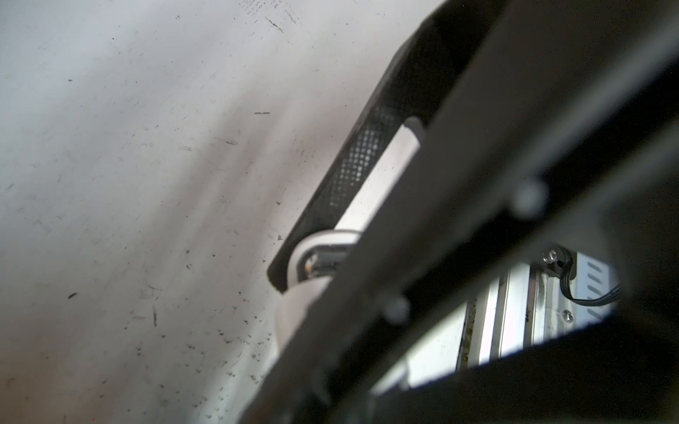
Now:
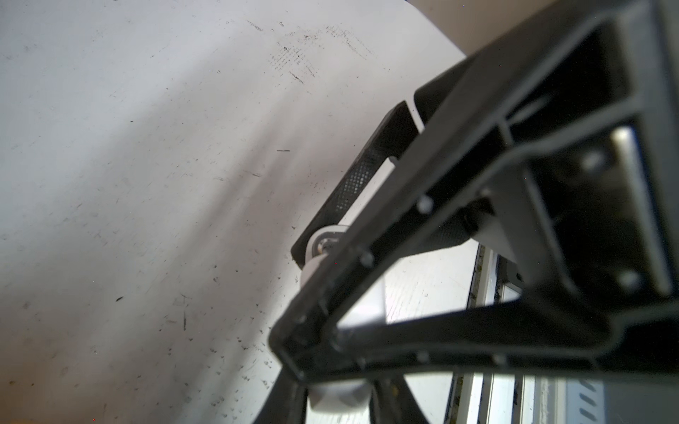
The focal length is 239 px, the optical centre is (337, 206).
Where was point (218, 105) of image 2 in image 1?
[180, 59]
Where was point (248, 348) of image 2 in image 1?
[232, 342]
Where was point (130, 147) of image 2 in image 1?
[71, 113]
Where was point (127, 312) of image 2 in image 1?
[84, 310]
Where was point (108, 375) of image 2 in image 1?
[66, 383]
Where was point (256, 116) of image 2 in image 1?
[227, 72]
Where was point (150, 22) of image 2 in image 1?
out of view
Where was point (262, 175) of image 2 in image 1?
[239, 143]
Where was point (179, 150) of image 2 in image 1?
[134, 115]
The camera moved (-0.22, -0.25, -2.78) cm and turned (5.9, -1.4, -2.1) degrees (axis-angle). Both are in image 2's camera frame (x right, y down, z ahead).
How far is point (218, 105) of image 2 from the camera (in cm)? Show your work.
Same point in image 1: (180, 59)
Lens distortion: small, but non-square pixels can throw off triangulation
Estimated depth ≈ 24.0 cm
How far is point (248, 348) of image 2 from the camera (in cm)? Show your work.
Same point in image 1: (232, 342)
Lens distortion: small, but non-square pixels can throw off triangulation
Estimated depth ≈ 17.3 cm
